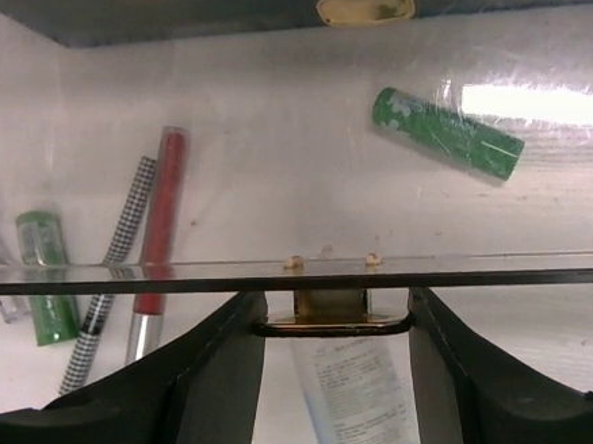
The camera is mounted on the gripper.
Question: If the gripper visits the red pencil located at 146,320 and then comes home, is the outward part of the trip rightward as seen from the wrist camera?
Answer: No

Question: Is the red pencil located at 146,320 in the direction the gripper goes when it moves right in the camera image?
Answer: No

